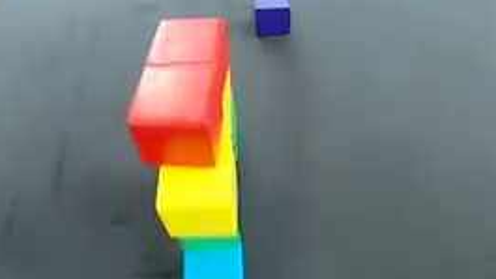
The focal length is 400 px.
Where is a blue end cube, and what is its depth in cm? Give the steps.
Pixel: (214, 278)
Edge pixels: (184, 269), (242, 269)
Size in pixels = 242 - 184 = 58 px
Actual size ≈ 3.0 cm
Depth = focal length · actual size / size in pixels = 400 · 3.0 / 58 = 20.7 cm
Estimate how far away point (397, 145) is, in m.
0.263
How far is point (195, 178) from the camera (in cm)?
15.8
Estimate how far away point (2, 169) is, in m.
0.286
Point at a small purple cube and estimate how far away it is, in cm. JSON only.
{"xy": [272, 12], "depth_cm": 31.3}
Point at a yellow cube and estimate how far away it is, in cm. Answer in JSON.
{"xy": [197, 197], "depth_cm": 15.5}
